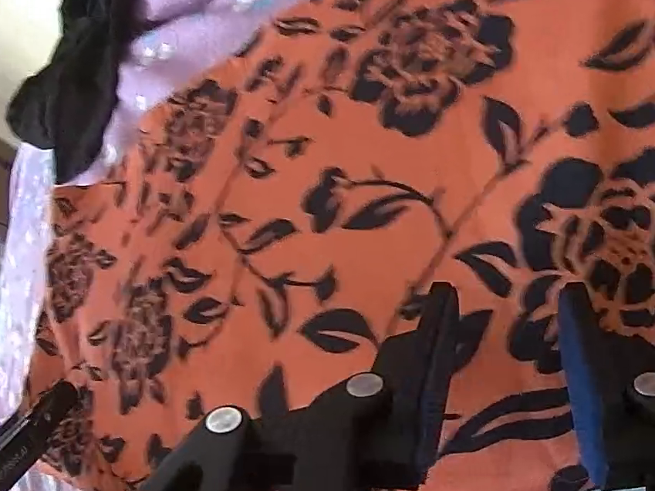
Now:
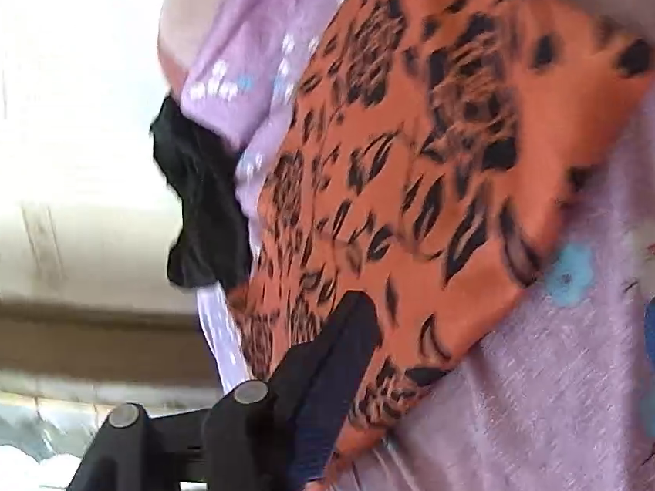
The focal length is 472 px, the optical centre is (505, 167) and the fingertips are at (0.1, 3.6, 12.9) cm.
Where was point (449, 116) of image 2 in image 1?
[567, 261]
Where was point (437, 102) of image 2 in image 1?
[551, 228]
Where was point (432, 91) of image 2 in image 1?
[546, 205]
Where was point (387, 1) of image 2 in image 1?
[481, 15]
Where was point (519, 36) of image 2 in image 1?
out of view
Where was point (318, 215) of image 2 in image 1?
[231, 202]
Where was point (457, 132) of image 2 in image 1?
[560, 284]
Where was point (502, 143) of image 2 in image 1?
[633, 344]
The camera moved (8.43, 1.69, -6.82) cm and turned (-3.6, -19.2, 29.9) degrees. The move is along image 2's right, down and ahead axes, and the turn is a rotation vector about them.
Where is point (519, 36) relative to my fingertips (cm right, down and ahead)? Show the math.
Match in image 1: out of view, so can't triangulate
Estimated depth ~ 16.3 cm
Right of the camera = (x - centre x) * depth / focal length = (519 - 505) * 16.3 / 472 = 0.5 cm
Down from the camera = (y - centre y) * depth / focal length = (36 - 167) * 16.3 / 472 = -4.5 cm
Offset = (right, down, depth) - fingertips = (0.5, -4.5, 16.3) - (0.1, 3.6, 12.9) = (0.4, -8.1, 3.4) cm
Between the fingers? no
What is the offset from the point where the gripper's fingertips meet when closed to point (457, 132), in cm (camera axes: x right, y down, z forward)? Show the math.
Match in image 1: (560, 284)
Lens distortion: small
Corrected for the turn = (560, 284) rotated by (3.6, 19.2, -29.9) degrees = (776, 175)
Parallax in x = 776 - 457 = 319 px
Pixels from centre = 776 - 505 = 271 px
Depth = (focal length * move right - pixels from centre * move ahead) / parallax = (472 * 8.43 - 271 * (-6.82)) / 319 = (3978.96 - (-1848.22)) / 319 = 5827.18 / 319 = 18.3 cm
Right of the camera = (x - centre x) * depth / focal length = (457 - 505) * 18.3 / 472 = -1.9 cm
Down from the camera = (y - centre y) * depth / focal length = (132 - 167) * 18.3 / 472 = -1.4 cm
Offset = (right, down, depth) - fingertips = (-1.9, -1.4, 18.3) - (0.1, 3.6, 12.9) = (-2.0, -5.0, 5.4) cm
Between the fingers? no
